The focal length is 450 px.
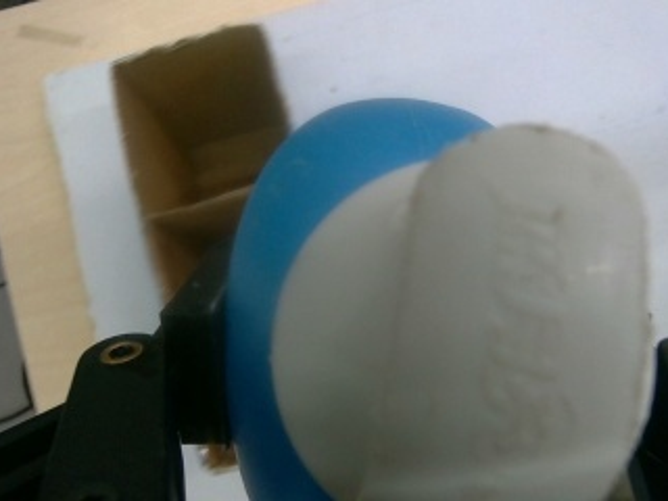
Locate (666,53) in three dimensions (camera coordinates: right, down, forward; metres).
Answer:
(0.332, -0.196, 0.444)

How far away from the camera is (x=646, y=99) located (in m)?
0.440

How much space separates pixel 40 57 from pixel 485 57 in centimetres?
44.7

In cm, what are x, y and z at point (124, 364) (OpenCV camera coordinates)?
(-3.3, 1.8, 7.2)

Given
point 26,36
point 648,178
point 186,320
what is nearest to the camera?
point 186,320

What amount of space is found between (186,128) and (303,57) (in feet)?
0.463

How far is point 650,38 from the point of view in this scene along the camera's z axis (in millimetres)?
446

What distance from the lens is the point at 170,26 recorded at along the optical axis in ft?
1.500

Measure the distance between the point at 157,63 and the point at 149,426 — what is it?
0.292 meters

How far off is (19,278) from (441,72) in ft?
1.522

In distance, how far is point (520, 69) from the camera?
44.4 centimetres

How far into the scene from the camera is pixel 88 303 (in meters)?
0.438

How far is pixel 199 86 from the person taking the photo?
33.6cm

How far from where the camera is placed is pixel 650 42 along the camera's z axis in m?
0.445

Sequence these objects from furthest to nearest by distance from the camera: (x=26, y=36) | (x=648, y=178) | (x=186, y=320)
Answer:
1. (x=26, y=36)
2. (x=648, y=178)
3. (x=186, y=320)

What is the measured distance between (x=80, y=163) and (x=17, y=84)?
0.359ft

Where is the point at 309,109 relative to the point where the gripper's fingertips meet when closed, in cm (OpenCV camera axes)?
(-3.4, -14.5, 32.7)

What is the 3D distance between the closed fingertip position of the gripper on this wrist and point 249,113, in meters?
0.321

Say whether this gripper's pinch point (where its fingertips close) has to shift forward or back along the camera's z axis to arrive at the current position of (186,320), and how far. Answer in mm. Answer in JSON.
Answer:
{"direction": "back", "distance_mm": 35}

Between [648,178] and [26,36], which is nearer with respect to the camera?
[648,178]

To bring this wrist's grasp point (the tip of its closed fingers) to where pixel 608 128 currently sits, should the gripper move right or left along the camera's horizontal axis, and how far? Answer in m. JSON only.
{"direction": "right", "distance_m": 0.258}

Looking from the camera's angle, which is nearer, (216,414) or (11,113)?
(216,414)

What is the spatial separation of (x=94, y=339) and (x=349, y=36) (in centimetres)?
38.5

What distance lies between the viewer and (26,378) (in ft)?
3.626

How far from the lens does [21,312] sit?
447 millimetres

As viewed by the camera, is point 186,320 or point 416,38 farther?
point 416,38

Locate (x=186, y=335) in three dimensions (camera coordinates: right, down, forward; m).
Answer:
(-0.025, 0.015, 0.079)
